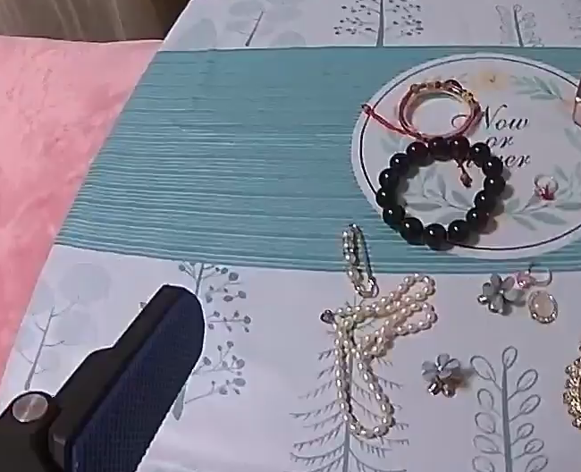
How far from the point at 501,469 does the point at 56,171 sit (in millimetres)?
596

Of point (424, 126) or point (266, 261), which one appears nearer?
point (266, 261)

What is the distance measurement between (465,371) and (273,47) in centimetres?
34.7

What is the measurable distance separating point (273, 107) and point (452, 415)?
28.5cm

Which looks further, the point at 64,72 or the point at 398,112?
the point at 64,72

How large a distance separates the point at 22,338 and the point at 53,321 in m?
0.030

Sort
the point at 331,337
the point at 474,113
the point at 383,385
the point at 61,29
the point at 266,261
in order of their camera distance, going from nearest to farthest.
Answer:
the point at 383,385 → the point at 331,337 → the point at 266,261 → the point at 474,113 → the point at 61,29

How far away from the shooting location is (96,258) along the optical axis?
397 millimetres

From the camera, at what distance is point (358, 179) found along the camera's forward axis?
1.278 ft

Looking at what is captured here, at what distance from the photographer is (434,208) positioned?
36.0 cm

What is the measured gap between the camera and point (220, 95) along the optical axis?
475 millimetres

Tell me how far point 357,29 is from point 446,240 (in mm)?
254

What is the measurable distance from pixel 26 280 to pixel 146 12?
1037 mm

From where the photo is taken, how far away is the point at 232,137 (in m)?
0.441

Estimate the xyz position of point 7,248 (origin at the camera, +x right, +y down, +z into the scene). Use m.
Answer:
(-0.346, 0.032, 0.605)

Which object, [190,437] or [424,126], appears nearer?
[190,437]

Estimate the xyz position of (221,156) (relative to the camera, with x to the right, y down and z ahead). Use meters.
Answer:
(-0.056, -0.060, 0.431)

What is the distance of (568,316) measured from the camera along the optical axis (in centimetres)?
29.5

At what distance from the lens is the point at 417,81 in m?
0.436

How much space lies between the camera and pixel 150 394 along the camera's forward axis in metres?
0.097

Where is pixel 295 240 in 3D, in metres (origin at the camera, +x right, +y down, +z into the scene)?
(0.003, 0.003, 0.371)

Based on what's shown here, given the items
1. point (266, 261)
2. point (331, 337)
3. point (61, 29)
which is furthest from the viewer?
point (61, 29)

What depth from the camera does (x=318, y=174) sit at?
40.0 centimetres
